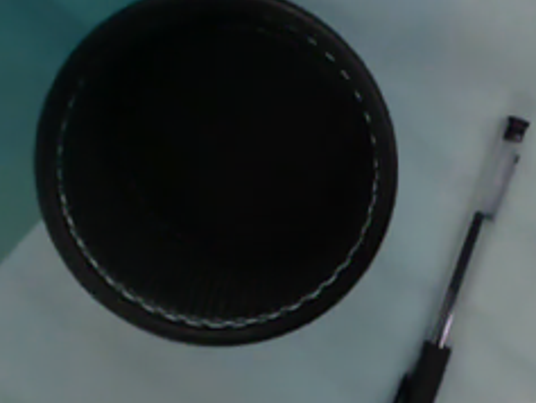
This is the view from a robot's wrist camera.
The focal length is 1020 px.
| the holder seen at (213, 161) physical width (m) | 0.09 |
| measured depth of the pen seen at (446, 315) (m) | 0.37 |
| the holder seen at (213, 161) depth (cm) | 35 |
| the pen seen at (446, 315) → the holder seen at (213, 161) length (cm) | 10 |
